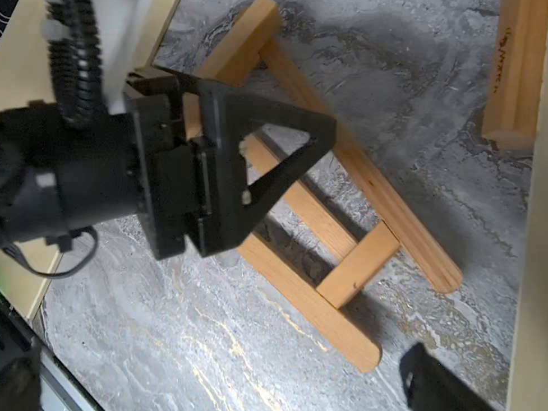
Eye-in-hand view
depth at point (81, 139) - 6.1 inches
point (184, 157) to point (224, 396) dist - 8.6 inches
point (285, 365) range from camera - 11.9 inches
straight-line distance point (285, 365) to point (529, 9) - 10.8 inches
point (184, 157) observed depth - 6.3 inches
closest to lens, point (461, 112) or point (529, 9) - point (529, 9)
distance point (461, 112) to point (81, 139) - 10.3 inches
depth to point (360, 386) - 11.2 inches
